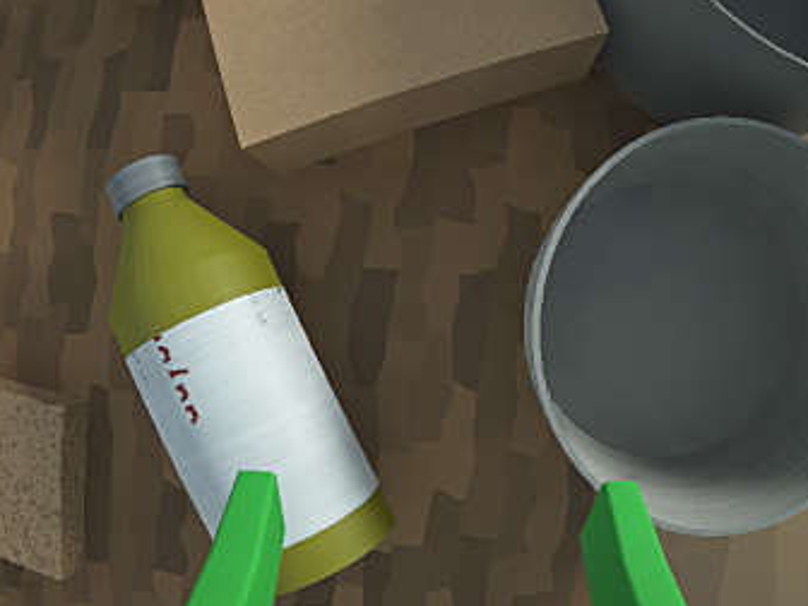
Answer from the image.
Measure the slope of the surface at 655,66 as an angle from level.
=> about 89 deg
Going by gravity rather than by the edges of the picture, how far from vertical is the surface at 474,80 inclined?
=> about 1 deg
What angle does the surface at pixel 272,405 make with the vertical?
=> about 53 deg
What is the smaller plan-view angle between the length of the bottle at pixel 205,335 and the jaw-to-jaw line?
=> about 62 deg
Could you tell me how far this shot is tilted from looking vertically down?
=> about 5 deg
